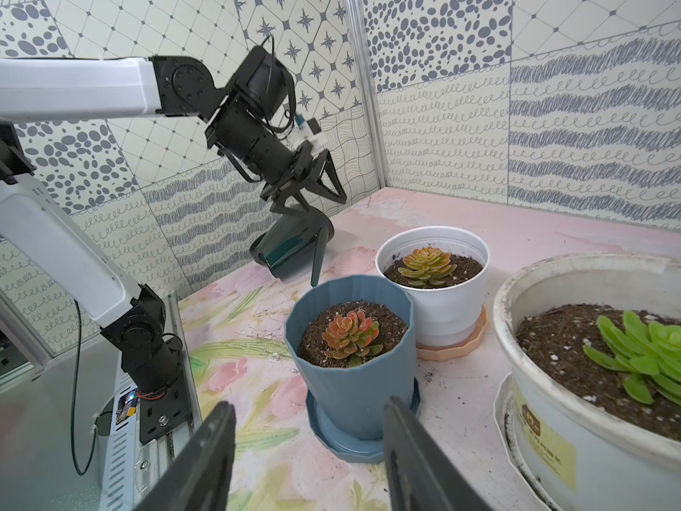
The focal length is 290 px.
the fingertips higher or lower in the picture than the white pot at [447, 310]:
lower
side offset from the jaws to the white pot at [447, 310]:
0.155 m right
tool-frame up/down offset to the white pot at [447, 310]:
0.109 m down
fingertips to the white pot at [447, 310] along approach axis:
0.194 m
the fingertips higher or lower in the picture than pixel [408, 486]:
higher
